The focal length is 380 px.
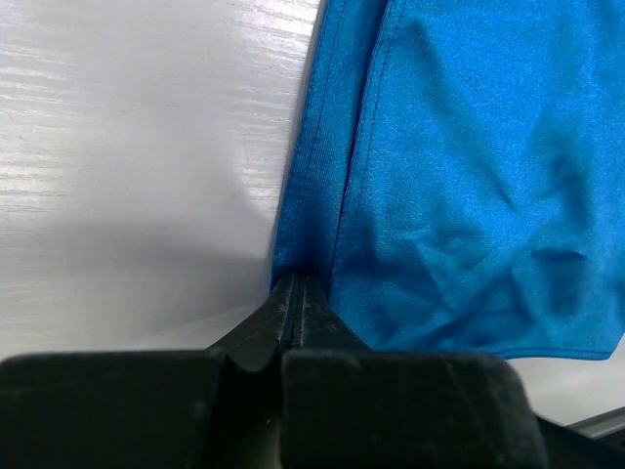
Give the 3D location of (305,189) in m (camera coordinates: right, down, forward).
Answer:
(-0.004, -0.018, 0.134)

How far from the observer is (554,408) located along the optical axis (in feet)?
1.070

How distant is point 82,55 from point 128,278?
2.62 inches

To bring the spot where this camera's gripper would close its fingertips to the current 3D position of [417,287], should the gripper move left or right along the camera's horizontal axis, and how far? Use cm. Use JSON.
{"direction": "right", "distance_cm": 5.3}

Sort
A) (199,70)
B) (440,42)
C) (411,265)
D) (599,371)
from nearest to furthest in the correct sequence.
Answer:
1. (199,70)
2. (440,42)
3. (411,265)
4. (599,371)

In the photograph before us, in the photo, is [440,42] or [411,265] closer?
[440,42]

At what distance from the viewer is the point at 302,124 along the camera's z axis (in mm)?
123

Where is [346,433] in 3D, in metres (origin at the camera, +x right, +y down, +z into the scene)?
(0.002, 0.015, 0.030)

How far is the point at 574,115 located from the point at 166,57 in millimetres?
166

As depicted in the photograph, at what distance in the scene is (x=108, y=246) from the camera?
0.118m

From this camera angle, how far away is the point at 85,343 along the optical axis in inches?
5.09

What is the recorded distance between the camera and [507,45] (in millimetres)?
138

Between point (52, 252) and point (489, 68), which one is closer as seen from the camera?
point (52, 252)

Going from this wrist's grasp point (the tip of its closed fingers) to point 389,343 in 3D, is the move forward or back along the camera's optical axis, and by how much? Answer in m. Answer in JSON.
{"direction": "forward", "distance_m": 0.040}

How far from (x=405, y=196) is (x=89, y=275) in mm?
115

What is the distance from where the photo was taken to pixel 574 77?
15.6 cm

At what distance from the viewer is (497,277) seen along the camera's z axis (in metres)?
0.198

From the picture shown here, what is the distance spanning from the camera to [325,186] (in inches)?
5.34

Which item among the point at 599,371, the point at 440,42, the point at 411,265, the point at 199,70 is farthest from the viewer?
the point at 599,371

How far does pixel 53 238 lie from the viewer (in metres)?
0.111

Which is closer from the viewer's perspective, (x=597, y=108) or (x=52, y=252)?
(x=52, y=252)

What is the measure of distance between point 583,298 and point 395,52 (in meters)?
0.207

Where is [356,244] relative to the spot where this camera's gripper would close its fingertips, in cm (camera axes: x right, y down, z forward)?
(2.3, -1.4, 0.4)

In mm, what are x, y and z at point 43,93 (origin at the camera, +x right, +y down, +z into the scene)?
(-68, -37, 94)

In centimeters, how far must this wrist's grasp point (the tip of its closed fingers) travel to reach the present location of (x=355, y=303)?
3.3

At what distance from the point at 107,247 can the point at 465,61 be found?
0.136m

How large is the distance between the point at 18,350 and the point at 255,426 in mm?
108
